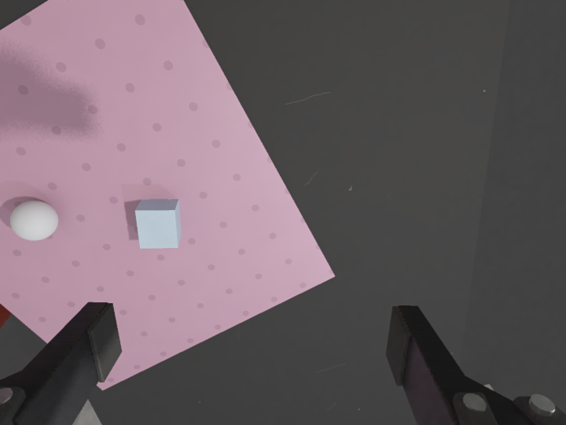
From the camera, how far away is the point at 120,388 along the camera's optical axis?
0.50m

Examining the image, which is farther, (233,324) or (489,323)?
(489,323)

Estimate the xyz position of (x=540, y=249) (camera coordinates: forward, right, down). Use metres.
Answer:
(1.692, 1.212, 0.172)

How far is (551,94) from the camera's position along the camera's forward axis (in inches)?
53.95

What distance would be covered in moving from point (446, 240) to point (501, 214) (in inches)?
53.17

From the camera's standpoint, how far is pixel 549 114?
140.5cm

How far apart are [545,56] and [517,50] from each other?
11.6 centimetres

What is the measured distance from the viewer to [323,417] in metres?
0.58

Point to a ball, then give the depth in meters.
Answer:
(34,220), 0.343 meters

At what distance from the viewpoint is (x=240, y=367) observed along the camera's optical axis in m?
0.51

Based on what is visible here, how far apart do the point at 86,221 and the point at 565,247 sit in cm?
204.6

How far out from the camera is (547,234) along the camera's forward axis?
166.1cm

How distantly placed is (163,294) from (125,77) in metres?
0.25

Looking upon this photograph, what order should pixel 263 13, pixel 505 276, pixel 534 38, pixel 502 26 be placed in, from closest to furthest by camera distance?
pixel 263 13
pixel 502 26
pixel 534 38
pixel 505 276

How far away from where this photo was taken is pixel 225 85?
1.138ft

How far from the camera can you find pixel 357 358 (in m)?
0.53

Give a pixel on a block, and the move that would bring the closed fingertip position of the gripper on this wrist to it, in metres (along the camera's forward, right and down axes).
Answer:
(158, 223), offset (0.247, -0.118, -0.028)

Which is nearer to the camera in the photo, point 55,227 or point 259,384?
point 55,227

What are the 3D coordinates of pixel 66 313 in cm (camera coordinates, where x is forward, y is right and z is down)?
(43.5, -26.2, 12.2)
